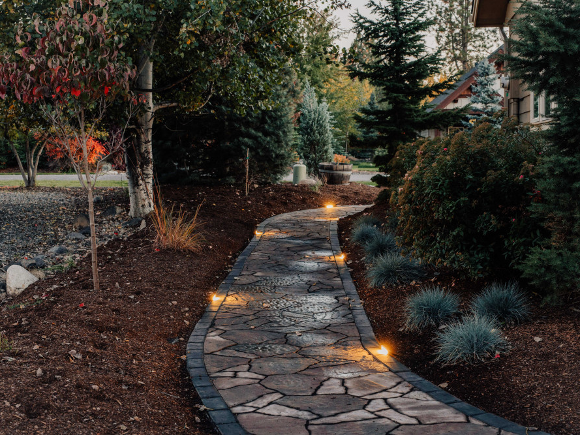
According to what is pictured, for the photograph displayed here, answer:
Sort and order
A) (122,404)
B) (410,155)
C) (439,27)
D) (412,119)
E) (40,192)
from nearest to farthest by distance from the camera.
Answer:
(122,404)
(410,155)
(412,119)
(40,192)
(439,27)

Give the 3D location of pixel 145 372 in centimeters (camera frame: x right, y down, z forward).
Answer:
(-117, 125, 420)

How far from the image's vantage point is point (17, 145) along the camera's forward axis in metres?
26.5

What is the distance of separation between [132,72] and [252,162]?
9443 millimetres

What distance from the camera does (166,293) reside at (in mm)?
6104

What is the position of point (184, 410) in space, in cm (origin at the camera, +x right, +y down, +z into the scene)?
(-77, 140, 378)

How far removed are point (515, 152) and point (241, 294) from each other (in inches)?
143

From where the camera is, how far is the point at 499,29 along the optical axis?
12341mm

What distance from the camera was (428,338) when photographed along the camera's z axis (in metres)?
5.01

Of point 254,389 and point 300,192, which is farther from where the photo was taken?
point 300,192

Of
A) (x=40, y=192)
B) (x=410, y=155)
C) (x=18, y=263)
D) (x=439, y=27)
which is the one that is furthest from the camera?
(x=439, y=27)

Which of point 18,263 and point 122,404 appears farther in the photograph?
point 18,263

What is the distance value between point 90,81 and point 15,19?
13.8 feet

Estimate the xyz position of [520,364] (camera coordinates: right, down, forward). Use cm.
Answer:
(183, 117, 412)

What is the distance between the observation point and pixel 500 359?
4.29 m

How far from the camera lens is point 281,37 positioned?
9415 millimetres

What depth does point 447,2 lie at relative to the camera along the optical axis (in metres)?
43.8

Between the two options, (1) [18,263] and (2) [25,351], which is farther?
(1) [18,263]

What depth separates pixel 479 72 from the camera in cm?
1912

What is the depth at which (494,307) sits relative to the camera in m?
4.91

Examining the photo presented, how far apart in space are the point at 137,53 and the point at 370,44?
515cm

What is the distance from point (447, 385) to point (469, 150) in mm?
2850

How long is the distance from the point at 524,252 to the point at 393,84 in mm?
7183
